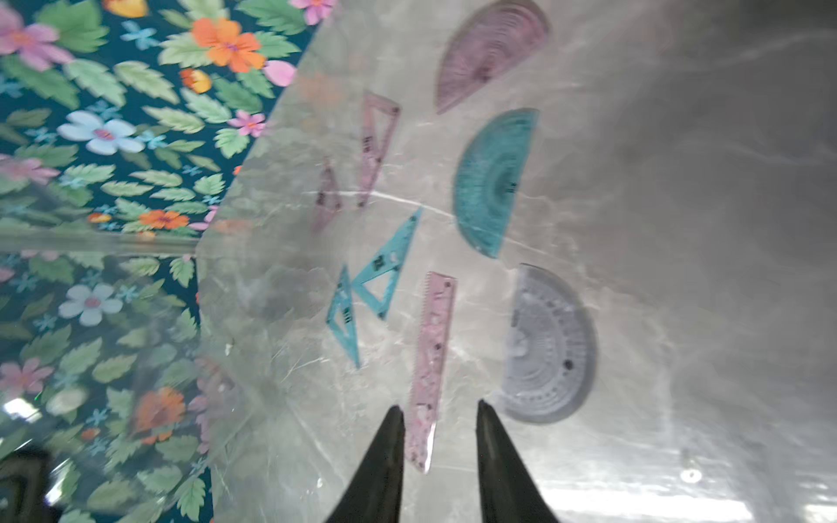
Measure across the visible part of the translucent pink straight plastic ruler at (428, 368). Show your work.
True size ≈ 16.2 cm
Edge pixels: (415, 465), (442, 275)
Size in pixels = sqrt((442 - 415)^2 + (465 - 275)^2) = 192 px
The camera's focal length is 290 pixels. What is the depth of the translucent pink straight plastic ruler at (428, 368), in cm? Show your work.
Distance from the camera = focal length * true size / size in pixels = 290 * 16.2 / 192 = 24.5 cm
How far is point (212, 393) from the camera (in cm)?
66.1
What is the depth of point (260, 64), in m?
0.429
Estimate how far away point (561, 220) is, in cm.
19.2
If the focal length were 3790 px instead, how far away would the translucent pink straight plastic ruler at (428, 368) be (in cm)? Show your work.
Distance from the camera = focal length * true size / size in pixels = 3790 * 16.2 / 192 = 319.8 cm
